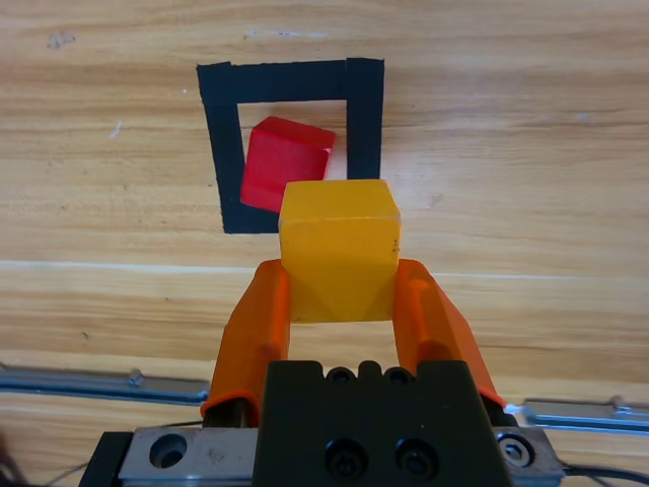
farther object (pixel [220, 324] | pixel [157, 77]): pixel [220, 324]
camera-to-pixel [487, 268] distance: 259 millimeters
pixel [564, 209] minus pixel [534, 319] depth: -40 millimeters
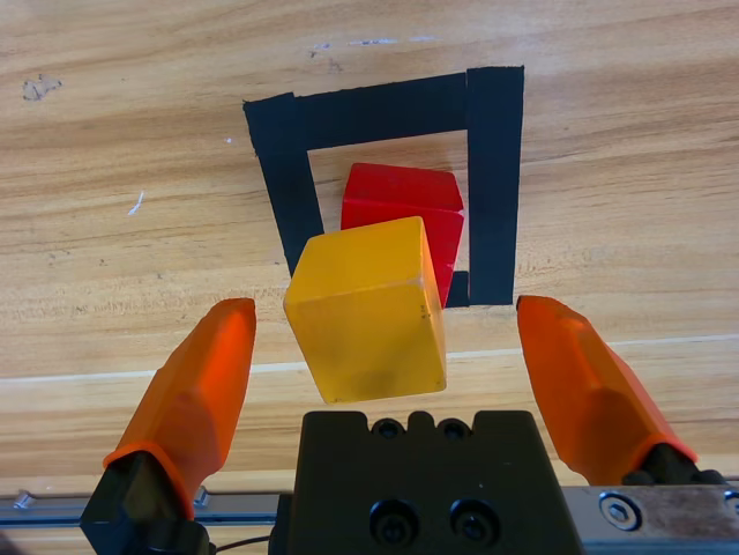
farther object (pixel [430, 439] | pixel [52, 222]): pixel [52, 222]
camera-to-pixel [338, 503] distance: 67 millimeters
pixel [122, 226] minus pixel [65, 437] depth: -87 millimeters
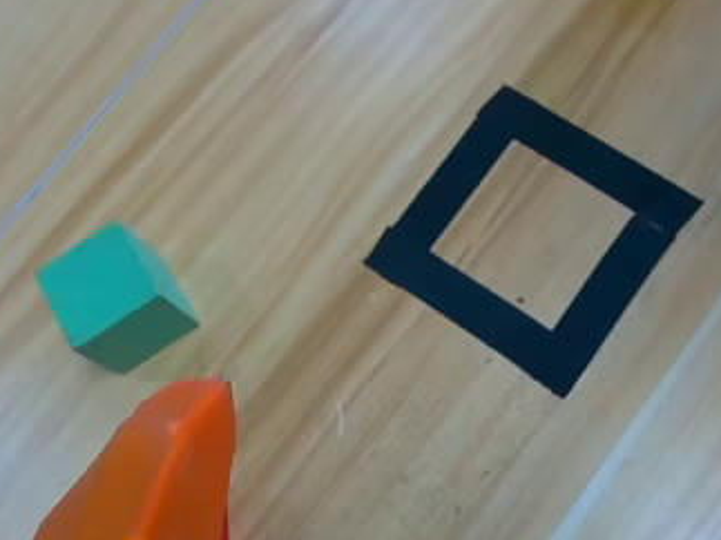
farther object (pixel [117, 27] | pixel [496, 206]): pixel [117, 27]
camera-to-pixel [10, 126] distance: 447 millimeters
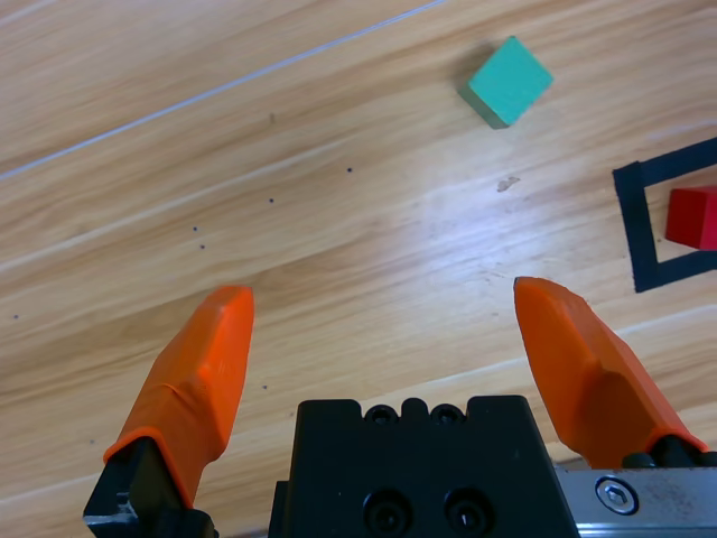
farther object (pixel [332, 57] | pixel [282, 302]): pixel [282, 302]
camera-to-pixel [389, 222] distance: 353 millimeters
